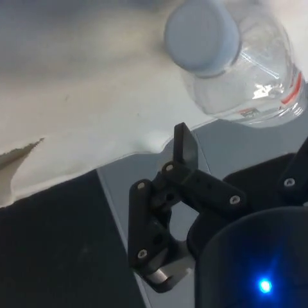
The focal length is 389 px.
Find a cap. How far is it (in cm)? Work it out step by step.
Position in the image: (203, 33)
Opposite edges: (173, 59), (230, 15)
Size in the image = sqrt((230 - 173)**2 + (59 - 15)**2) = 72 px
True size ~ 3.2 cm
Distance from the camera = focal length * true size / size in the image = 389 * 3.2 / 72 = 17.3 cm
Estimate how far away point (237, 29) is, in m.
0.179
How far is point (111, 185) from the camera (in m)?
1.392
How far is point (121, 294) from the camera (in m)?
1.284
